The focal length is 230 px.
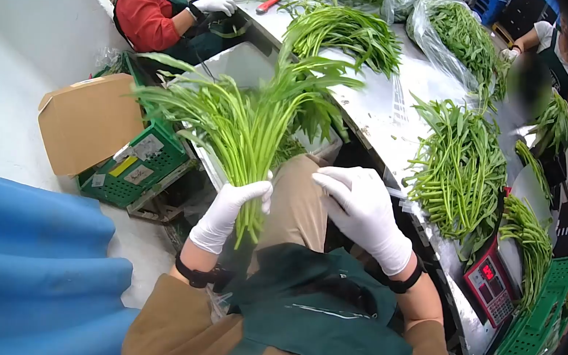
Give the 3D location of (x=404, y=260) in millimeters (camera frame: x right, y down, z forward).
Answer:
(180, 120, 281)

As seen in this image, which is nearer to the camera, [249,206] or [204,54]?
[249,206]

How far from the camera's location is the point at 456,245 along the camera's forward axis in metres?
0.44

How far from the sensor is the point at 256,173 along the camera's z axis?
1.099 feet

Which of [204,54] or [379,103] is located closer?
[379,103]

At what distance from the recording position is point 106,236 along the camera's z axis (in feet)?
1.53

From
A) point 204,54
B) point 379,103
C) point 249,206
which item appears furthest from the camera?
point 204,54

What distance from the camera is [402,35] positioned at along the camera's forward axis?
0.68 meters

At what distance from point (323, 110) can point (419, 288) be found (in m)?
0.37

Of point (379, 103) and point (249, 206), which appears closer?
point (249, 206)

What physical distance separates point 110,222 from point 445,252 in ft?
3.09

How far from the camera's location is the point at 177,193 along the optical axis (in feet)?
4.67

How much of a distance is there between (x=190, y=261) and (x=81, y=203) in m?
0.51

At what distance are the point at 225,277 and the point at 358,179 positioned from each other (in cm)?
30.3

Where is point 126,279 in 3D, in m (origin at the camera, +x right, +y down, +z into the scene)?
(-0.443, 0.297, 0.479)

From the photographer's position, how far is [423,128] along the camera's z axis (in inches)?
20.69

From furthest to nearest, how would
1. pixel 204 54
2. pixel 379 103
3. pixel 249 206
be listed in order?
1. pixel 204 54
2. pixel 379 103
3. pixel 249 206

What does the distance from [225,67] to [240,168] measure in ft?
2.44

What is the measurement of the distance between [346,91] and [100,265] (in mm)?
782

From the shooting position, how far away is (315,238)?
0.55m

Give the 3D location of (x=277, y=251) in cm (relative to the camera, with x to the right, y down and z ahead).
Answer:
(-1.4, 18.1, 53.3)

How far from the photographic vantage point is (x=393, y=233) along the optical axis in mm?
281

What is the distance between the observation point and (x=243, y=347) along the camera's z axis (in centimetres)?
20.1
